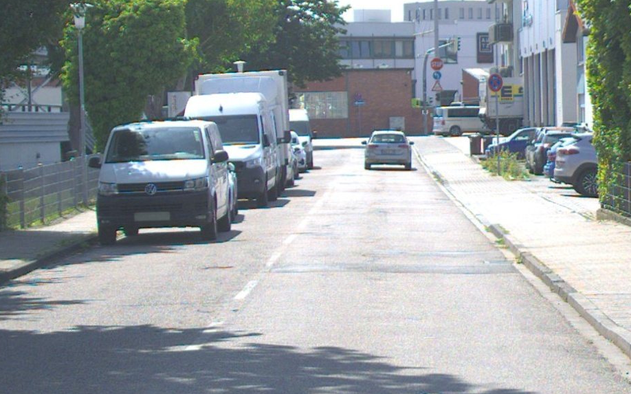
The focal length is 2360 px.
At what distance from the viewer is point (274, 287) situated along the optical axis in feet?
84.8

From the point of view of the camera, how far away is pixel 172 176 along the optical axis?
37555 mm

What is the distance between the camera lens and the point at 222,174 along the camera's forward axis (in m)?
37.8

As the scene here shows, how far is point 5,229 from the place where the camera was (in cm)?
3952

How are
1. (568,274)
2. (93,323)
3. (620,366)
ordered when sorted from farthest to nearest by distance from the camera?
(568,274) > (93,323) > (620,366)

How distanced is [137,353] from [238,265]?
12.3 meters

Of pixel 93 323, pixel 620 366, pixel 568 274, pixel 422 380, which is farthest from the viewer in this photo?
pixel 568 274

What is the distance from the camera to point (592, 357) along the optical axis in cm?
1795

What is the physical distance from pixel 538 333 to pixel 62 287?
867 cm

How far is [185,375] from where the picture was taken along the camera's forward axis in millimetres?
16362

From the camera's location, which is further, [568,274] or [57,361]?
[568,274]

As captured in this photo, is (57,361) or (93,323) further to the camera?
(93,323)

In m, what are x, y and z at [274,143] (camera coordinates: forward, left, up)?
(53.20, 0.92, 1.20)

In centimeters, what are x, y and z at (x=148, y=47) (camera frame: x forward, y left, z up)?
(6381, 450, 401)

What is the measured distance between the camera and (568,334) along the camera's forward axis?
1987 centimetres

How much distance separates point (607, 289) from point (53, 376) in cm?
908

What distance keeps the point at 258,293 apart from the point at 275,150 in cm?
2820

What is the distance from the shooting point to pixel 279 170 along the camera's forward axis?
52.8 meters

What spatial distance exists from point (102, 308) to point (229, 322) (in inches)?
98.7

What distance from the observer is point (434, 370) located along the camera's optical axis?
16.8m

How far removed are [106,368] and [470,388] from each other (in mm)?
2997

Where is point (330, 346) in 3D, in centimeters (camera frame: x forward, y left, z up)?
(1864, -12, -117)

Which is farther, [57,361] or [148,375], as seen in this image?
[57,361]
